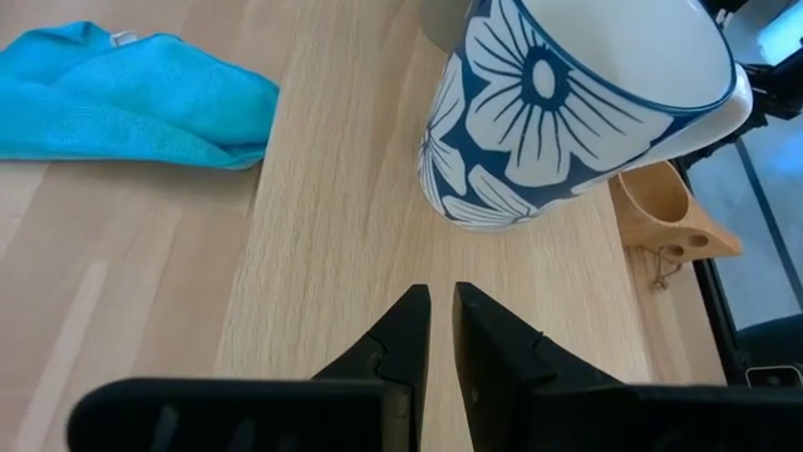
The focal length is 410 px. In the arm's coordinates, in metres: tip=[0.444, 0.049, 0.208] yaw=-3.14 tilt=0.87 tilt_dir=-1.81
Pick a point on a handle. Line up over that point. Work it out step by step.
Handle: at (725, 118)
Going straight down, the gripper lands at: (338, 391)
Error right in the picture ≈ 0.087 m
Error up in the picture ≈ 0.059 m
Picture right, in the arm's axes = (cos(yaw), sin(yaw)) = (cos(-3.14), sin(-3.14)) = (-1.000, -0.002)
Picture up, in the arm's axes = (-sin(yaw), cos(yaw)) = (0.002, -1.000)
Move = error right · picture right + error up · picture up = 0.087 · (-1.000, -0.002) + 0.059 · (0.002, -1.000) = (-0.087, -0.059) m
New position = tip + move = (0.444, 0.049) + (-0.087, -0.059) = (0.357, -0.010) m
Length of the move = √((-0.087)² + (-0.059)²) = 0.105 m
Lined up before the move (within 0.02 m)? 0.105 ≥ 0.02, so no
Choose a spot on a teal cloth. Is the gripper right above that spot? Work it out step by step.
Teal cloth: at (138, 101)
Going straight down, the gripper lands at: (338, 391)
Error right in the picture ≈ -0.169 m
Error up in the picture ≈ 0.189 m
Picture right, in the arm's axes = (cos(yaw), sin(yaw)) = (cos(-3.14), sin(-3.14)) = (-1.000, -0.002)
Picture up, in the arm's axes = (-sin(yaw), cos(yaw)) = (0.002, -1.000)
Move = error right · picture right + error up · picture up = -0.169 · (-1.000, -0.002) + 0.189 · (0.002, -1.000) = (0.169, -0.189) m
New position = tip + move = (0.444, 0.049) + (0.169, -0.189) = (0.613, -0.140) m
Length of the move = √(0.169² + (-0.189)²) = 0.254 m
Lined up (within 0.02 m)? 0.254 ≥ 0.02, so no
